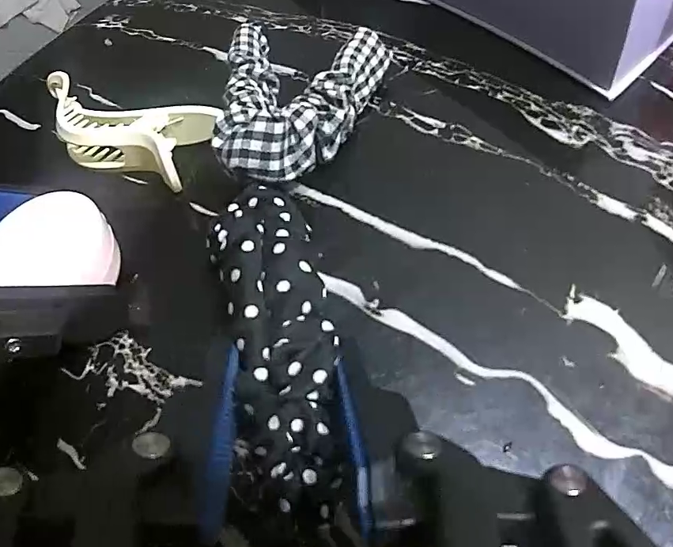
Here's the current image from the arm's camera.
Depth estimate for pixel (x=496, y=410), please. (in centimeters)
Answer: 12.6 cm
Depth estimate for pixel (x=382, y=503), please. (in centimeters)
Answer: 7.3 cm
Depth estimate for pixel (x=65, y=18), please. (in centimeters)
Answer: 71.1 cm
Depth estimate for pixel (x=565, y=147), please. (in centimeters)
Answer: 17.7 cm
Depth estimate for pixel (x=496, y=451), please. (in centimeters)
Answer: 12.0 cm
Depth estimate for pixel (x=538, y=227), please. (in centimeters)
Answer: 15.8 cm
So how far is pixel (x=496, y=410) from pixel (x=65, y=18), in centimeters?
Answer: 94.6 cm
